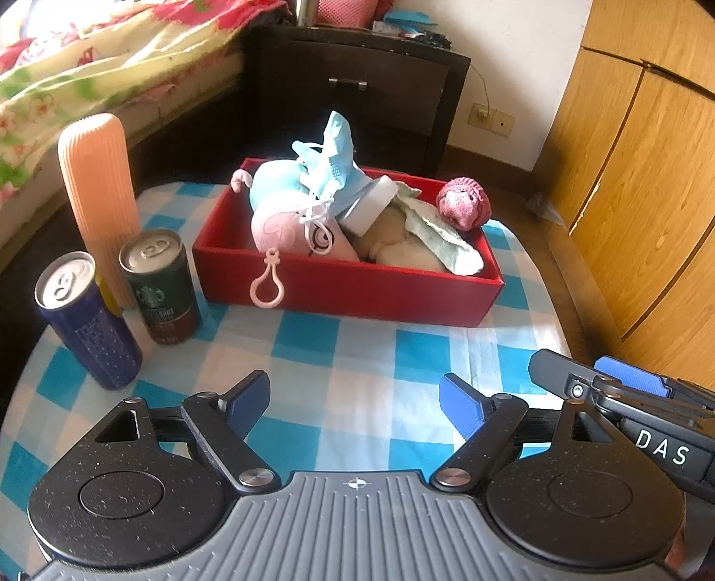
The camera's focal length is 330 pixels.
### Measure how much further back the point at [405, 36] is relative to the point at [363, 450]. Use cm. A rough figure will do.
43 centimeters.

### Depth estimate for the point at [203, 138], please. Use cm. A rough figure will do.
60 centimeters.

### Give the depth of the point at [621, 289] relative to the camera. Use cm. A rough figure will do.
59 centimeters.

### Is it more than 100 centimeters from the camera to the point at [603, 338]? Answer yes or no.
No.

